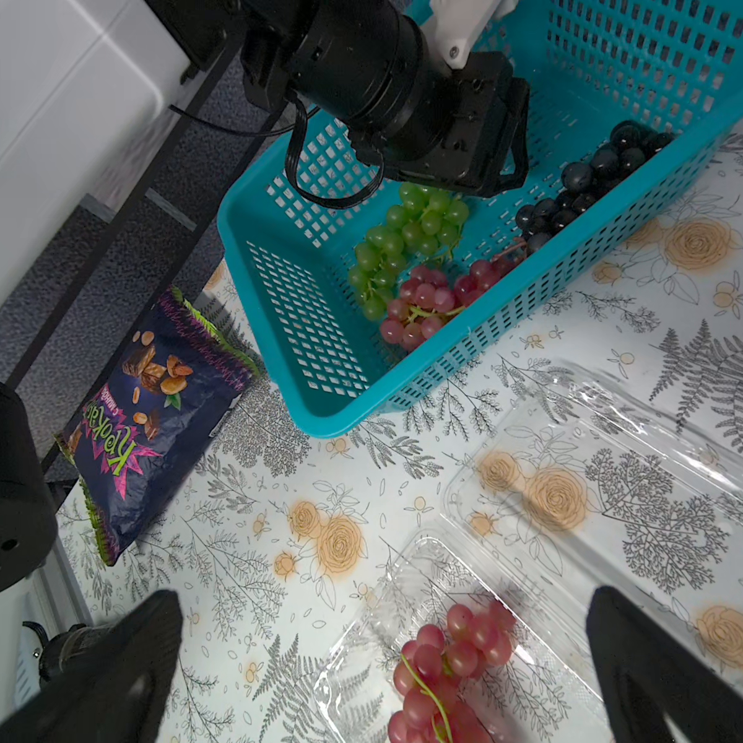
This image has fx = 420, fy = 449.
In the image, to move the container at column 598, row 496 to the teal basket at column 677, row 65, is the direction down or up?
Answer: up
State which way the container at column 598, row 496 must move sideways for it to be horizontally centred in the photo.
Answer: left
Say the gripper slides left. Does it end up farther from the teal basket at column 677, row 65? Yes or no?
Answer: yes
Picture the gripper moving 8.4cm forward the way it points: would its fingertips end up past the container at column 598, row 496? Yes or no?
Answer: no
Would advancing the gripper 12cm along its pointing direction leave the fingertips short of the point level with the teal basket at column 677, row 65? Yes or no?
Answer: yes
